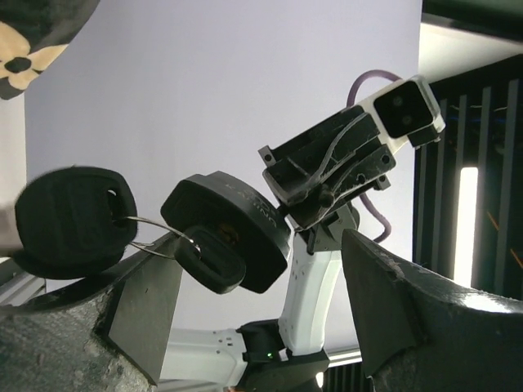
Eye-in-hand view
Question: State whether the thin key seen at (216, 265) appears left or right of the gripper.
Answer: Left.

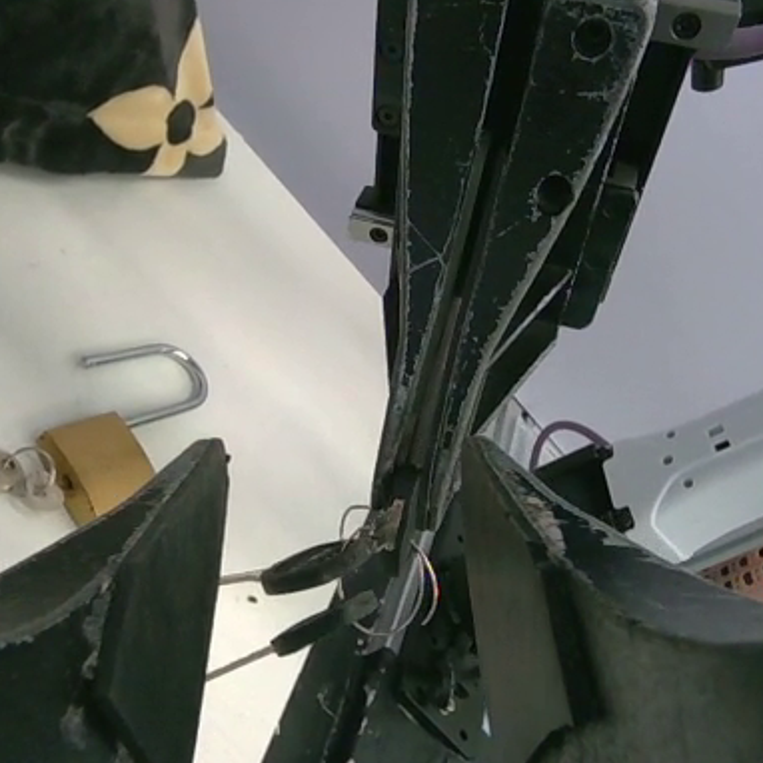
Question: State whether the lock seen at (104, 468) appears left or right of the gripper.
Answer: Left.

